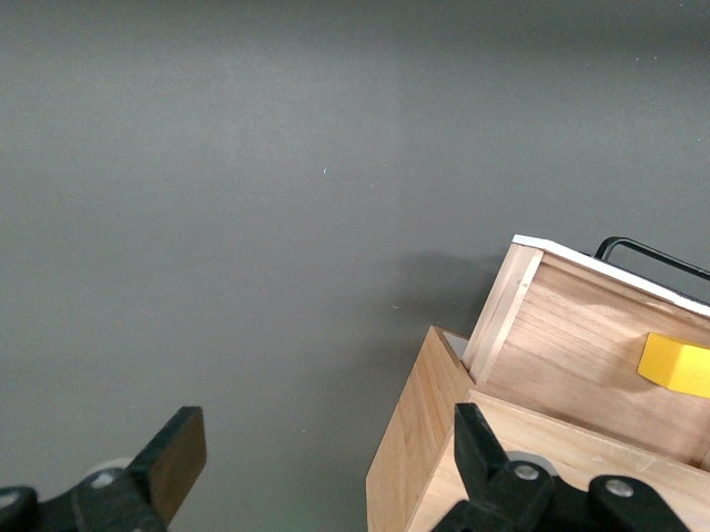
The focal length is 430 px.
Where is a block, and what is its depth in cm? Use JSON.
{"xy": [677, 367], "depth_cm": 42.0}
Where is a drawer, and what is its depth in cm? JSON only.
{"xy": [576, 333], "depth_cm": 46.4}
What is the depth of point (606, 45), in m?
0.53
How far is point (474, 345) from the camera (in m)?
0.46
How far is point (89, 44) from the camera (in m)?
0.53
